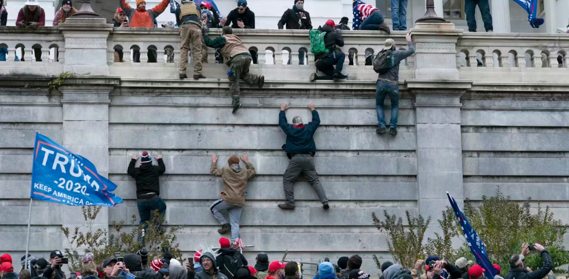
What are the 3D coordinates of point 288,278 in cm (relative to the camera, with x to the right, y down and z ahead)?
(7, 224, 1895)

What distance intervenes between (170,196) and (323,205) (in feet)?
11.8

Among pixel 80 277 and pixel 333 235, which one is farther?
pixel 333 235

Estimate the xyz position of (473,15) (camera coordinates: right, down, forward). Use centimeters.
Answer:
(513, -337, 3197)

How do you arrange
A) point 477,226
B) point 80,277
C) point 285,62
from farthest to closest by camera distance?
point 285,62 > point 477,226 > point 80,277

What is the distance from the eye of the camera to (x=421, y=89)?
93.8 ft

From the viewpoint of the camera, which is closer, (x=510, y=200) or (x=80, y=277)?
(x=80, y=277)

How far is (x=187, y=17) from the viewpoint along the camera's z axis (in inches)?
1118

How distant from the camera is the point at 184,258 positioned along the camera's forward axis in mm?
27312

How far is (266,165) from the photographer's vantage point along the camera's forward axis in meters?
28.1

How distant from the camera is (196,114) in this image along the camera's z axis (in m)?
28.3

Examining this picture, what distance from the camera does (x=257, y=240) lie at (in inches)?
1089

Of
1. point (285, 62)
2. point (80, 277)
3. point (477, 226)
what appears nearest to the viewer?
point (80, 277)

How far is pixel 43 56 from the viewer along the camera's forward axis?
2828 centimetres

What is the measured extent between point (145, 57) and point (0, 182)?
180 inches

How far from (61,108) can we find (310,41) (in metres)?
6.25

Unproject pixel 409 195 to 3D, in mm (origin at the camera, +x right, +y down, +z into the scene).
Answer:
(3016, 1341, 28312)

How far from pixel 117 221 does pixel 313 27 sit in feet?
37.4

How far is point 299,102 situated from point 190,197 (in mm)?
3514

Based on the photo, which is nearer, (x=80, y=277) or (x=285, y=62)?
(x=80, y=277)

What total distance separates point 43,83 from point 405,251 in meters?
9.50

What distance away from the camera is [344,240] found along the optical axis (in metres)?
27.9

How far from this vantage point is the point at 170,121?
28.2 meters
